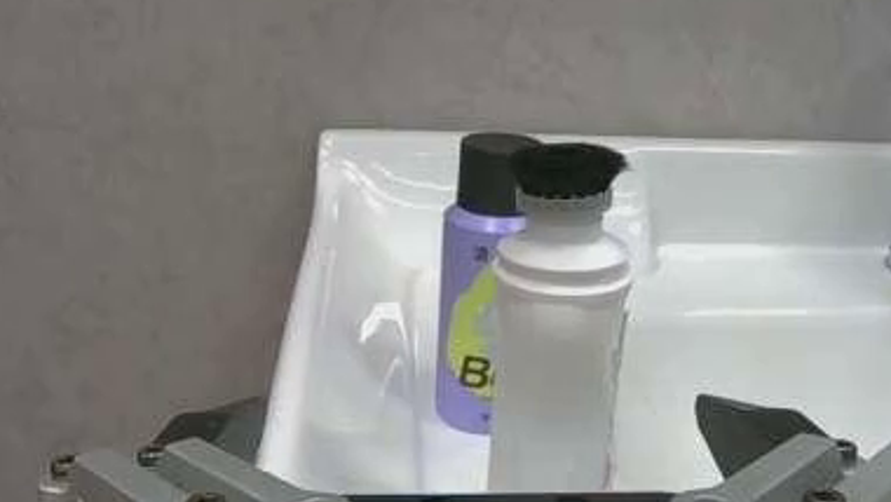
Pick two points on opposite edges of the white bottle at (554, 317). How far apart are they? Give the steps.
Real size ≈ 3.5 cm
Opposite edges: (496, 316), (625, 320)
Size in pixels = √((625 − 496)² + (320 − 316)²) = 129 px
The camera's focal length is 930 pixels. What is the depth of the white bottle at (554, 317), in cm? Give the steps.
Depth = focal length × real size ÷ size in pixels = 930 × 3.5 ÷ 129 = 25.2 cm
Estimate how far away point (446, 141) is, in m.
0.589
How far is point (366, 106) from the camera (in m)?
0.603
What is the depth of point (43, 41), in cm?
58.2
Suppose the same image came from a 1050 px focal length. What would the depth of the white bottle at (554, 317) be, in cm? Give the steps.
Depth = focal length × real size ÷ size in pixels = 1050 × 3.5 ÷ 129 = 28.5 cm
